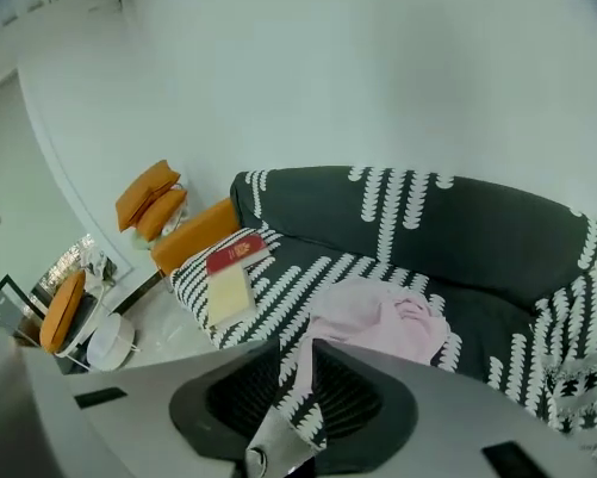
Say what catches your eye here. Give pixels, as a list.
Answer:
- cloth (380,314)

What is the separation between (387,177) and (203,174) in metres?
1.364

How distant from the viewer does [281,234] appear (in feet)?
3.066

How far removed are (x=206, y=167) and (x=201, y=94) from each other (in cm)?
52.6

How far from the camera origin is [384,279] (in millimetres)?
551

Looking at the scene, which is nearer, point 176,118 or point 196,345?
point 196,345

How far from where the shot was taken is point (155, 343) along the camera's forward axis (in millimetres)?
938

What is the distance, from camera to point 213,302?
56.4cm

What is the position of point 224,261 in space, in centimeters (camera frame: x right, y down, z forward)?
(-31.6, 9.5, 72.8)

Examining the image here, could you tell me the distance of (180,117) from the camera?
42.01 inches

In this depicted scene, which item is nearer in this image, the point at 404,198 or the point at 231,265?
the point at 404,198

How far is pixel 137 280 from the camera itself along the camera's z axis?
1.350m

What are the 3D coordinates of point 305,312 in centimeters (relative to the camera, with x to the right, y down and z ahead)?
(2.2, 22.0, 50.8)

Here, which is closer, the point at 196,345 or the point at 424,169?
the point at 424,169

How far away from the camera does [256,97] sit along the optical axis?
656 millimetres

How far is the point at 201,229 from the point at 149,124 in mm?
1117

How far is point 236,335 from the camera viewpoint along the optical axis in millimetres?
494

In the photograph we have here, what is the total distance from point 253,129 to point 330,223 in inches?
22.88
